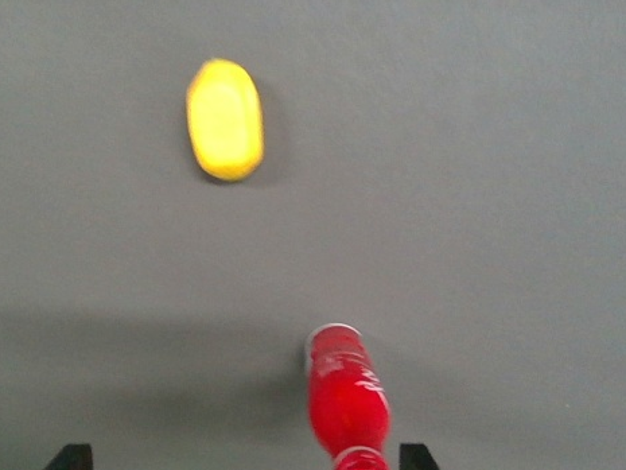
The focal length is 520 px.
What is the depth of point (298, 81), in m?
0.383
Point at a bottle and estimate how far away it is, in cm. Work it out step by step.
Position in the image: (349, 408)
Endpoints: (314, 430), (387, 405)
Apparent size = √((387 − 314)² + (430 − 405)²) = 77 px
Real size ≈ 4.5 cm
Distance from the camera = focal length × real size ÷ apparent size = 520 × 4.5 ÷ 77 = 30.4 cm
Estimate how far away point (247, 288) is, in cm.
42.1
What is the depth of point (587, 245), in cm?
41.3
